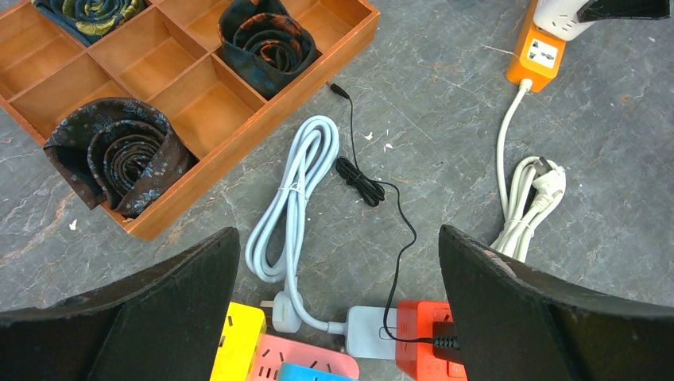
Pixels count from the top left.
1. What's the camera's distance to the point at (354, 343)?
Roughly 305 mm.
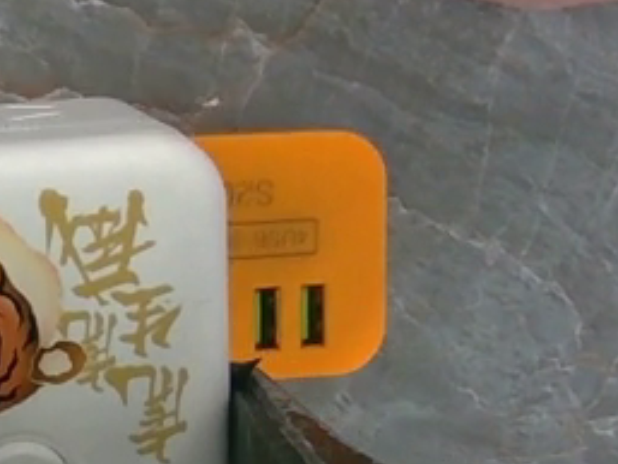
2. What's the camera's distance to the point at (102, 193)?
Roughly 123 mm.
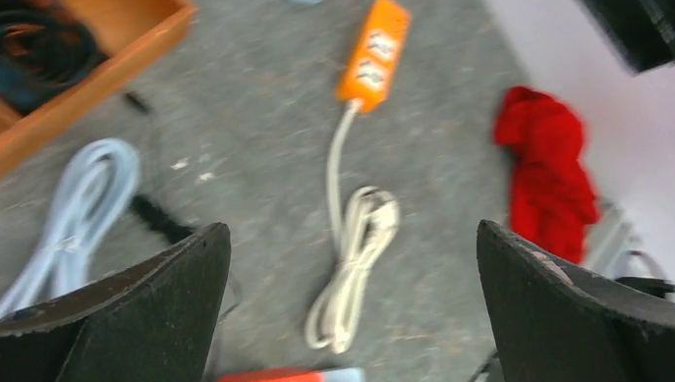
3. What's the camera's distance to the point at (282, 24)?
Roughly 488 mm.
